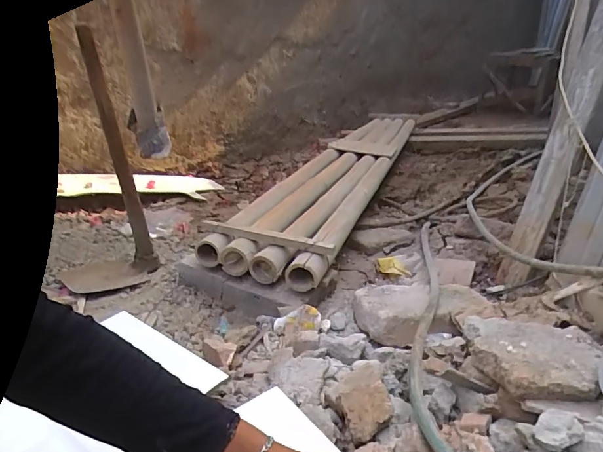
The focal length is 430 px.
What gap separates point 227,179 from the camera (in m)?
2.02

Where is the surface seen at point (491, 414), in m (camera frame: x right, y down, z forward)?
(0.256, 0.254, 0.584)

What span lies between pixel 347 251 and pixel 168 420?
3.242ft

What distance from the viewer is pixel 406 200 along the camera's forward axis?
184.9 centimetres

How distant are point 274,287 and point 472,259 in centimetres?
60.3

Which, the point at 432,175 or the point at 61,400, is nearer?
the point at 61,400

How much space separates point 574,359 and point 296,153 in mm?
1877

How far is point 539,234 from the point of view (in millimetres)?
1112

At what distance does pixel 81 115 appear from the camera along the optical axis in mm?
1645

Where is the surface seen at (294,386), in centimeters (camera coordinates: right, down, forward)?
(-1.2, 27.4, 73.6)

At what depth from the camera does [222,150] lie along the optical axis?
81.65 inches

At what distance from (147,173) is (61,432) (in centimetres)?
142.8

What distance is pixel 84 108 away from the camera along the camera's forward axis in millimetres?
1626

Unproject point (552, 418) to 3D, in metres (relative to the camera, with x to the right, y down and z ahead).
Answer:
(0.308, 0.236, 0.531)

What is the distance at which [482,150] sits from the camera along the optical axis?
246.7 centimetres

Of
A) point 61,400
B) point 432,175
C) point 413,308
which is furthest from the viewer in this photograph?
point 432,175

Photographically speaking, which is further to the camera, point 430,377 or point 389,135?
point 389,135

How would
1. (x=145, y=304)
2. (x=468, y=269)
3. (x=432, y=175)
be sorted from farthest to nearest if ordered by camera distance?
(x=432, y=175)
(x=468, y=269)
(x=145, y=304)

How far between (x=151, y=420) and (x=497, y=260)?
3.524ft

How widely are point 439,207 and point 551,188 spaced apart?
1.815 feet

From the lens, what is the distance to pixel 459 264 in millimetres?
1243

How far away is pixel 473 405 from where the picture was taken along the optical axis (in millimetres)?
608

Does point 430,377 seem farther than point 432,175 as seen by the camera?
No
